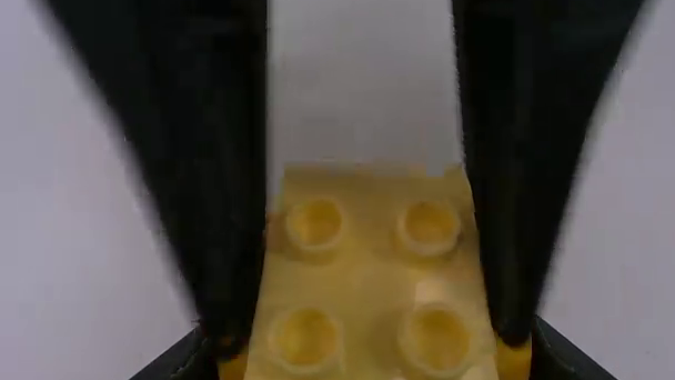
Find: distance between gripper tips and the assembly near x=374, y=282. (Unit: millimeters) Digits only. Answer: 37
